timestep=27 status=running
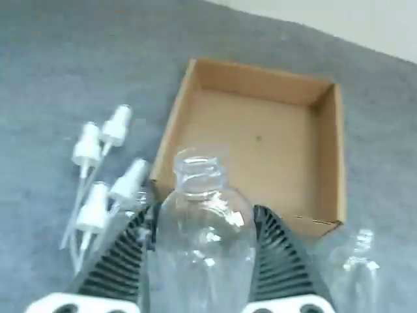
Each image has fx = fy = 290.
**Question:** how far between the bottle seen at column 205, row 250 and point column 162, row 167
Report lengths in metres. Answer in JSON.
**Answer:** {"answer_m": 0.141}

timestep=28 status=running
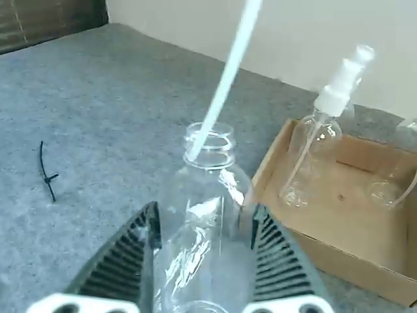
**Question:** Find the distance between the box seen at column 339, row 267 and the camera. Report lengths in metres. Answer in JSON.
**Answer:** {"answer_m": 0.238}

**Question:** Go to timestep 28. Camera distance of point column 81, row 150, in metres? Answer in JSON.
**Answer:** {"answer_m": 0.361}

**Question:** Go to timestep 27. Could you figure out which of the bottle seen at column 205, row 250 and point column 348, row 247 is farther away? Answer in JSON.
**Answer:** {"answer": "point column 348, row 247"}

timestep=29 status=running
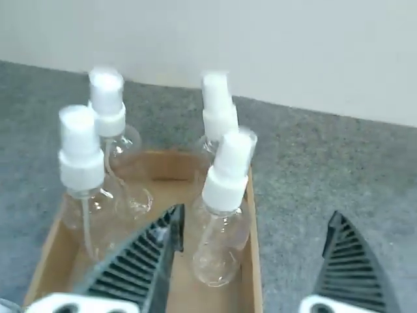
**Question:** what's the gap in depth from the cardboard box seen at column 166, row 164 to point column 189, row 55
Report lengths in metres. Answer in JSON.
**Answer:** {"answer_m": 0.073}

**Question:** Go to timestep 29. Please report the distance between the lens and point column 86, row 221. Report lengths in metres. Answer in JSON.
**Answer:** {"answer_m": 0.189}

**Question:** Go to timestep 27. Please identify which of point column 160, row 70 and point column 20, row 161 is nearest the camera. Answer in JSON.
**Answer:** {"answer": "point column 20, row 161"}

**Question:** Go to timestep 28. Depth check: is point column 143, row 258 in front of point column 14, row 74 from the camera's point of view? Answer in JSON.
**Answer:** {"answer": true}

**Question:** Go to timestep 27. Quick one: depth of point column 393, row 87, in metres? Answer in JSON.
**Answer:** {"answer_m": 0.360}

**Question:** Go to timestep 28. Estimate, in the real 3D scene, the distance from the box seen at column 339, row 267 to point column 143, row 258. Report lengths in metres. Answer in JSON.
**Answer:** {"answer_m": 0.195}

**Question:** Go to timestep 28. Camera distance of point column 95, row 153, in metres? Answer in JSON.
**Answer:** {"answer_m": 0.358}

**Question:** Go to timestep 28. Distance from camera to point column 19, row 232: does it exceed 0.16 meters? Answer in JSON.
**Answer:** {"answer": true}

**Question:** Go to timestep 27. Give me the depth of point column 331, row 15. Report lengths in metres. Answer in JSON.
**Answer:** {"answer_m": 0.384}

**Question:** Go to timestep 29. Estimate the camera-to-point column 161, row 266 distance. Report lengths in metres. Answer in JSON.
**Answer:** {"answer_m": 0.090}

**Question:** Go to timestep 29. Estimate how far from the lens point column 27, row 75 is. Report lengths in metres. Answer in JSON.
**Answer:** {"answer_m": 0.397}

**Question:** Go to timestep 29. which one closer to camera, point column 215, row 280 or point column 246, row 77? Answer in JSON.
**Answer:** {"answer": "point column 215, row 280"}

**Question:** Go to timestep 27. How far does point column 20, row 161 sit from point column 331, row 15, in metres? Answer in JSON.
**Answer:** {"answer_m": 0.399}

